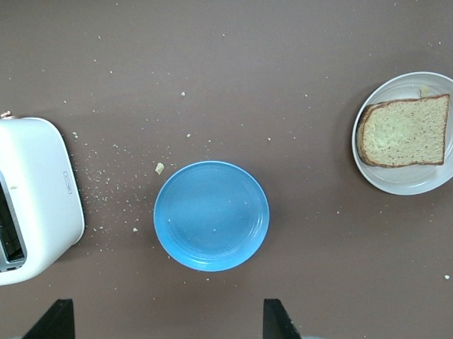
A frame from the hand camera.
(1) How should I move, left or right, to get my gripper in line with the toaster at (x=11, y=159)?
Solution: For the toaster at (x=11, y=159), it's left.
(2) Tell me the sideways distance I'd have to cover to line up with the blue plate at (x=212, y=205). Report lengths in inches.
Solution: For the blue plate at (x=212, y=205): 1.9 in right.
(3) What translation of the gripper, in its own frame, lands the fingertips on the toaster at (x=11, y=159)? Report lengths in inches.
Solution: Move 8.5 in left, 2.8 in up and 9.6 in forward.
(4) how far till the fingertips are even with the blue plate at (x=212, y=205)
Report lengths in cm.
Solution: Close to 39.9 cm.
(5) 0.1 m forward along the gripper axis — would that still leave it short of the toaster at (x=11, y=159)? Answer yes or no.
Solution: Yes
